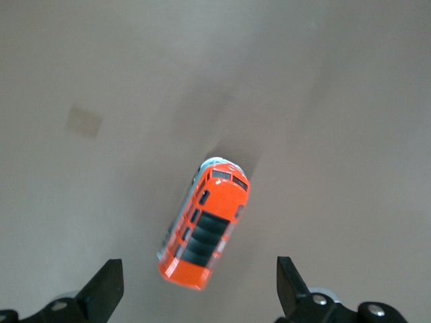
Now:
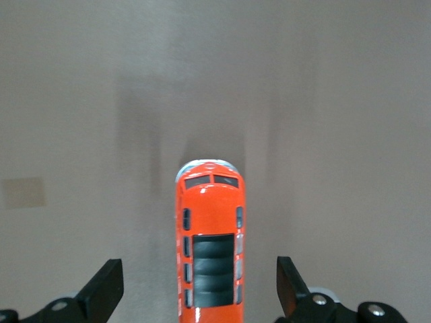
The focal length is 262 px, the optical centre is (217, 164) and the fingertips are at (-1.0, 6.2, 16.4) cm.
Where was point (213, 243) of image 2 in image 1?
[213, 221]
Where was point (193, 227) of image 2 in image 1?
[206, 204]
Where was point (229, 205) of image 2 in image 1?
[235, 201]
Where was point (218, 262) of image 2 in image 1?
[210, 235]
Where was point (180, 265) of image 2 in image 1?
[182, 225]
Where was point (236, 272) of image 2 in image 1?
[218, 247]
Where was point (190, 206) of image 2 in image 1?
[210, 190]
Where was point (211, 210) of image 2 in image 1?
[223, 199]
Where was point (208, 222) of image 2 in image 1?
[217, 206]
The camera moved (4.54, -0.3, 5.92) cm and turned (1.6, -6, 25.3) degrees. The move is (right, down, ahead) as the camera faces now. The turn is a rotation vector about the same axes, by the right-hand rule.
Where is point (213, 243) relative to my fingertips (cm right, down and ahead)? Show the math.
Same point in image 1: (213, 221)
Lens distortion: small
Without the rotation = (213, 221) rotated by (-1.6, 6, -25.3) degrees = (266, 219)
Disparity in x = 266 - 213 = 53 px
Pixels from centre = 266 - 217 = 49 px
Depth = (focal length * move right - pixels from centre * move ahead) / disparity = (262 * 4.54 - 49 * 5.92) / 53 = (1189.48 - 290.08) / 53 = 899.4 / 53 = 17.0 cm
Right of the camera = (x - centre x) * depth / focal length = (213 - 217) * 17.0 / 262 = -0.3 cm
Down from the camera = (y - centre y) * depth / focal length = (243 - 164) * 17.0 / 262 = 5.1 cm
From the fingertips = (right, down, depth) - fingertips = (-0.3, 5.1, 17.0) - (-1.0, 6.2, 16.4) = (0.7, -1.1, 0.6) cm
If I closed now, would that point be between the fingertips? maybe
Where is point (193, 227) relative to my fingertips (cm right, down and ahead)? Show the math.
Same point in image 1: (206, 204)
Lens distortion: small
Without the rotation = (206, 204) rotated by (-1.6, 6, -25.3) degrees = (253, 206)
Disparity in x = 253 - 193 = 60 px
Pixels from centre = 253 - 217 = 36 px
Depth = (focal length * move right - pixels from centre * move ahead) / disparity = (262 * 4.54 - 36 * 5.92) / 60 = (1189.48 - 213.12) / 60 = 976.36 / 60 = 16.3 cm
Right of the camera = (x - centre x) * depth / focal length = (193 - 217) * 16.3 / 262 = -1.5 cm
Down from the camera = (y - centre y) * depth / focal length = (227 - 164) * 16.3 / 262 = 3.9 cm
From the fingertips = (right, down, depth) - fingertips = (-1.5, 3.9, 16.3) - (-1.0, 6.2, 16.4) = (-0.5, -2.3, -0.1) cm
If I closed now, would that point be between the fingertips? no
